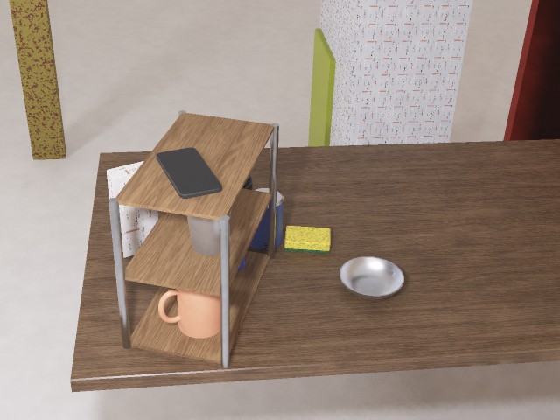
<question>Which has the lower depth value, the sponge located at x=307, y=240 or the phone located at x=188, y=172?</question>
<answer>The phone</answer>
<question>Camera-to-bowl located at x=371, y=277 range?</question>
<answer>Around 5.2ft</answer>
<question>For this image, determine the depth of the spot at x=467, y=305.</question>
<answer>Around 5.0ft</answer>
<question>distance from camera to the spot at x=122, y=394?</question>
<answer>Around 7.2ft</answer>
